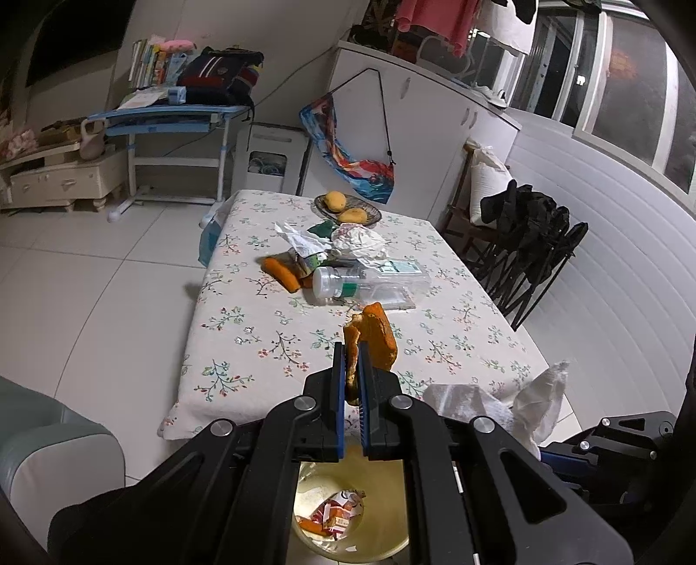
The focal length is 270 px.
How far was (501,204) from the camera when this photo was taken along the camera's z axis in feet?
3.609

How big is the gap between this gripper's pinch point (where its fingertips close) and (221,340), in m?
0.181

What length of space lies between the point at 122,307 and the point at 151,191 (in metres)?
0.973

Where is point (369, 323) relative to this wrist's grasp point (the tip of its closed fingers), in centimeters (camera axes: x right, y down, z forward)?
(1.1, -1.6, -1.0)

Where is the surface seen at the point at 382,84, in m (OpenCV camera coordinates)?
(0.176, -0.962, 1.040)

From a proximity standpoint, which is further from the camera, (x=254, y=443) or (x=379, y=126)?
(x=379, y=126)

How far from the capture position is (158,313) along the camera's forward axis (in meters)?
0.717

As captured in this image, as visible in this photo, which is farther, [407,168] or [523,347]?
[407,168]

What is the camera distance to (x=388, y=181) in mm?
1341

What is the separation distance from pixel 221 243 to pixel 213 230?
0.924 feet

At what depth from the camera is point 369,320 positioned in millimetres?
120

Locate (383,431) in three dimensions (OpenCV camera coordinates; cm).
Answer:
(1.1, 4.3, 6.9)

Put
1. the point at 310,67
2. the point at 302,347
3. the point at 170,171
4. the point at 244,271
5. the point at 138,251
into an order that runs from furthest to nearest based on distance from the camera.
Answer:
the point at 170,171
the point at 310,67
the point at 138,251
the point at 244,271
the point at 302,347

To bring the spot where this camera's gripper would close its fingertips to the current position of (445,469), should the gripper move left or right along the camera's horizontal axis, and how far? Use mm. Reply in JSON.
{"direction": "right", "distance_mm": 24}

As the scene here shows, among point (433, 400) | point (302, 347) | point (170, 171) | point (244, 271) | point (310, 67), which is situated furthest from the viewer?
point (170, 171)

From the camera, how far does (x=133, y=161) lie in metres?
1.017

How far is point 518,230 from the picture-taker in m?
1.021

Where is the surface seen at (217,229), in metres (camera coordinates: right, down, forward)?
(-0.323, -0.133, 0.608)

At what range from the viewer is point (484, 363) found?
330mm

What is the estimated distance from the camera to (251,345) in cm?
26.4

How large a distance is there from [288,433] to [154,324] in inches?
33.76

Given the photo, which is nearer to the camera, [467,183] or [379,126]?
[379,126]

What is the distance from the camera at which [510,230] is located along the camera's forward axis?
110.5cm

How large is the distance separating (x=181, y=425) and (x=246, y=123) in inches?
50.40

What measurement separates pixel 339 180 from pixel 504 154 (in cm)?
107.9

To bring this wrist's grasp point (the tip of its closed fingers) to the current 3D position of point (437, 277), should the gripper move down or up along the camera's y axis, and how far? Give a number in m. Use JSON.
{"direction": "up", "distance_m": 0.045}

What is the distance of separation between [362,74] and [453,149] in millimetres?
660
